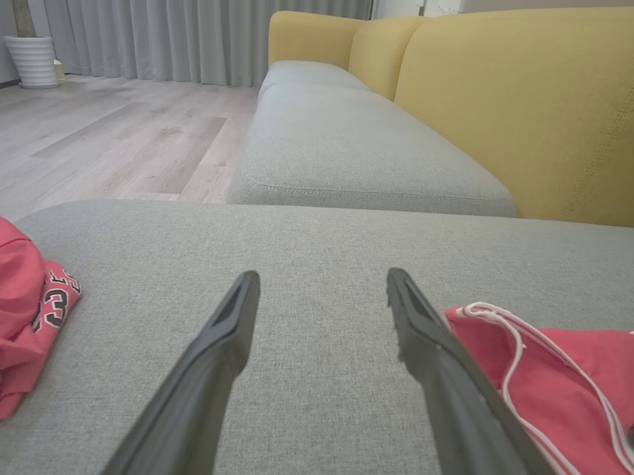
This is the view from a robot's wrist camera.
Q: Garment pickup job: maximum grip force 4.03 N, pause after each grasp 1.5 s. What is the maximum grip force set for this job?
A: 4.03 N
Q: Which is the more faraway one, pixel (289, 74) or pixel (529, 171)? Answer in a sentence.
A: Between pixel (529, 171) and pixel (289, 74), the one that lies farther from the camera is pixel (289, 74).
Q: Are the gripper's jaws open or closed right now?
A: The gripper is open.
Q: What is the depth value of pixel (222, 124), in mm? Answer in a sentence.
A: In camera coordinates, pixel (222, 124) has a depth of 2097 mm.
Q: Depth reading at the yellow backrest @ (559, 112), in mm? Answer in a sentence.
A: Along the camera's viewing axis, the yellow backrest @ (559, 112) is 594 mm out.
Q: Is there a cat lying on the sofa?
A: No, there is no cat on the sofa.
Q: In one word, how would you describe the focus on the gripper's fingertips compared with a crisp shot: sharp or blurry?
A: Blurry
